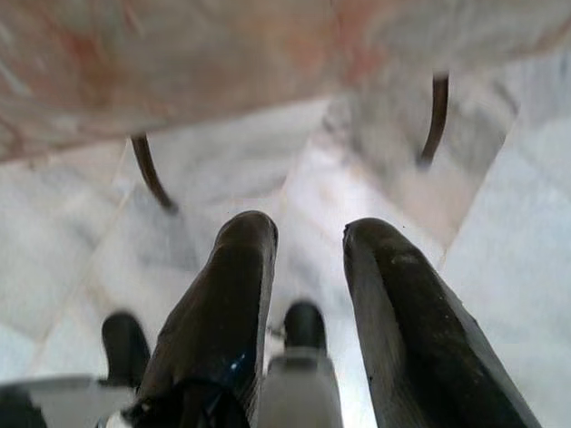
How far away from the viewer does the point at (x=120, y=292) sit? Approx. 0.660 m
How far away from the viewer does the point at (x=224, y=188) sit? Approx. 0.674 m
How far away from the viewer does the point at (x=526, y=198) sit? Approx. 0.655 m
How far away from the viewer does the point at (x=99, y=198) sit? Approx. 0.680 m
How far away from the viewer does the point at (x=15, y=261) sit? Approx. 0.675 m
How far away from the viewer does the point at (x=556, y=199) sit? Approx. 0.653 m
